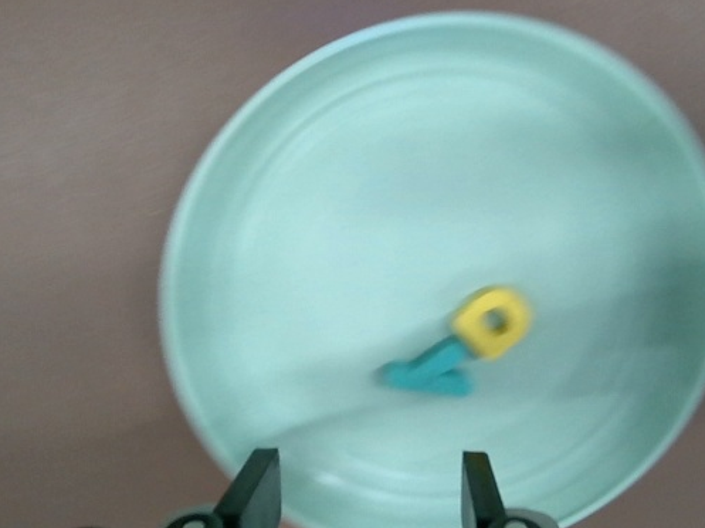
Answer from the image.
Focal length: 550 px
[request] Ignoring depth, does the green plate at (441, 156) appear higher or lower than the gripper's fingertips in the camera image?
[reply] higher
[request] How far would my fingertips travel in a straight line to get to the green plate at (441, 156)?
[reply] 112 mm
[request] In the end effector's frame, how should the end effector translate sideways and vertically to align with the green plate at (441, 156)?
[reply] 23 mm right, 100 mm up
